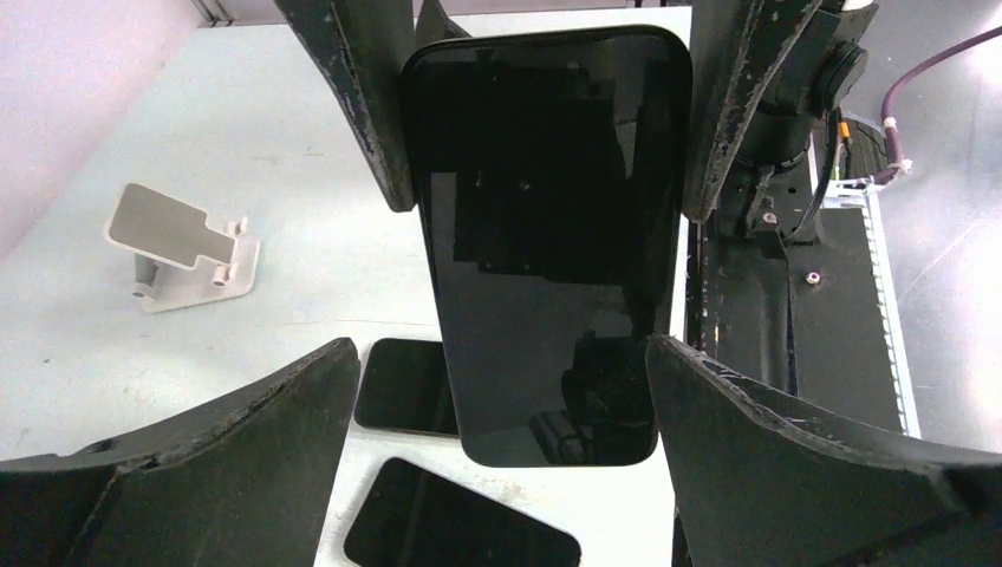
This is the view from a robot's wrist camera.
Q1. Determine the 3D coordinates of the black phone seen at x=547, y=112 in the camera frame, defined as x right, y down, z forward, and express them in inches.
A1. [0.4, -1.7, 4.9]

